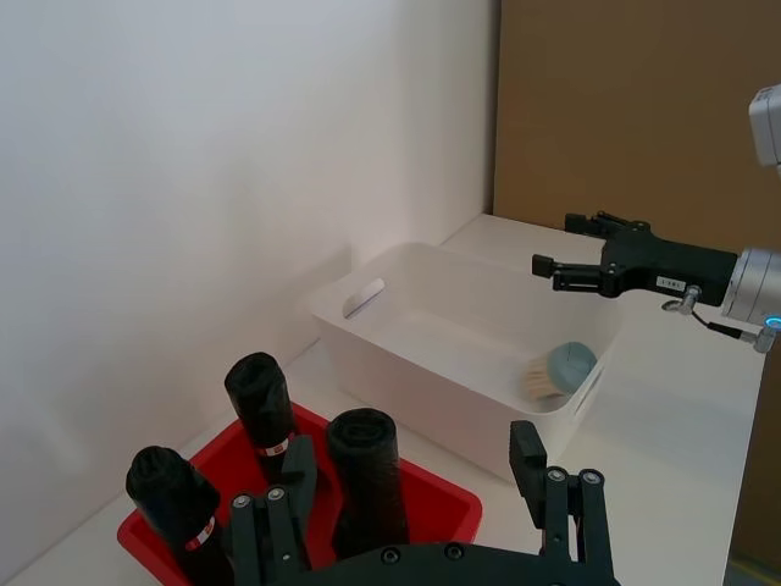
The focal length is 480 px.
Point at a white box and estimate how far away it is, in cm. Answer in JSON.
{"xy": [432, 330], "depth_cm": 66.2}
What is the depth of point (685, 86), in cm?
68.3
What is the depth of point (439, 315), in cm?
67.2
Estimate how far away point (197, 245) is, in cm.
48.1
